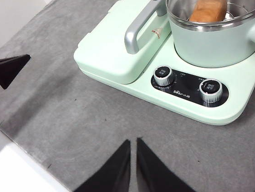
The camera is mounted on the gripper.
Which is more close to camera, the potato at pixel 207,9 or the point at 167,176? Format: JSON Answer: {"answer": "point at 167,176"}
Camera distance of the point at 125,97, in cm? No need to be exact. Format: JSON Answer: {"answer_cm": 45}
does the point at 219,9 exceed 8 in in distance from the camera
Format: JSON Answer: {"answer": true}
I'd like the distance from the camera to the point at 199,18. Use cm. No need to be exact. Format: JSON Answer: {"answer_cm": 31}
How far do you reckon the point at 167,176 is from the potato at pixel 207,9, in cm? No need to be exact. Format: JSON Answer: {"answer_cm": 31}
